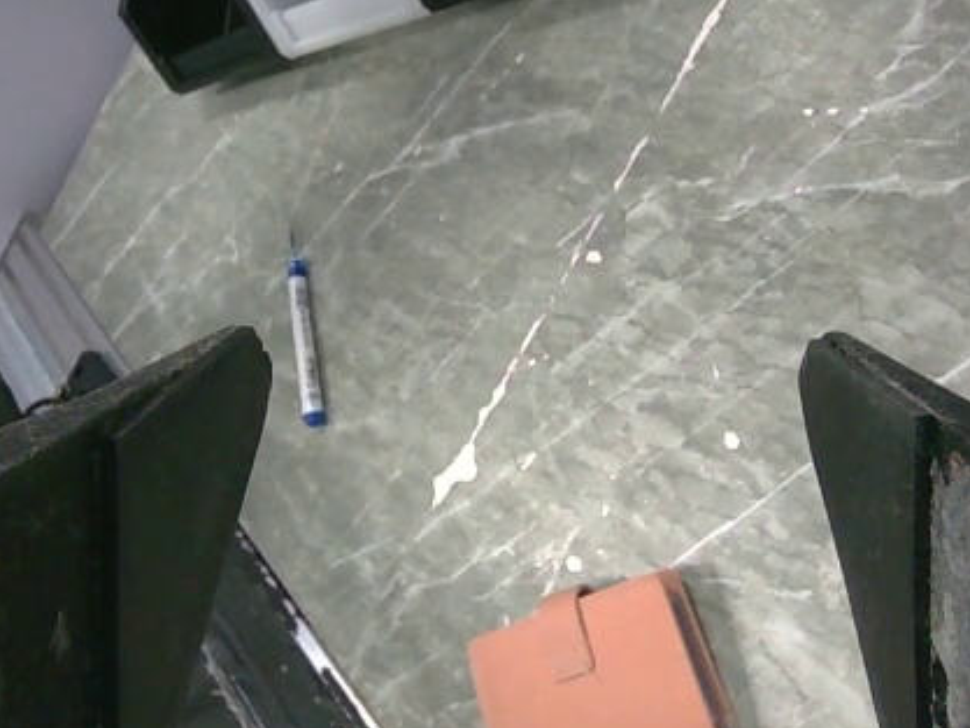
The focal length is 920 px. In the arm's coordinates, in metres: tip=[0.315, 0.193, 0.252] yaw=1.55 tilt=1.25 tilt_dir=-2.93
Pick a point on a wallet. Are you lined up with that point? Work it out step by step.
Wallet: at (601, 691)
Spot straight below the gripper: (930, 437)
Error right in the picture ≈ -0.131 m
Error up in the picture ≈ -0.097 m
Picture right, in the arm's axes = (cos(yaw), sin(yaw)) = (cos(1.55), sin(1.55)) = (0.021, 1.000)
Picture up, in the arm's axes = (-sin(yaw), cos(yaw)) = (-1.000, 0.021)
Move = error right · picture right + error up · picture up = -0.131 · (0.021, 1.000) + (-0.097) · (-1.000, 0.021) = (0.094, -0.133) m
Target = tip + move = (0.315, 0.193) + (0.094, -0.133) = (0.409, 0.060) m
Length of the move = √(0.094² + (-0.133)²) = 0.163 m
Lined up (within 0.02 m)? 0.163 ≥ 0.02, so no
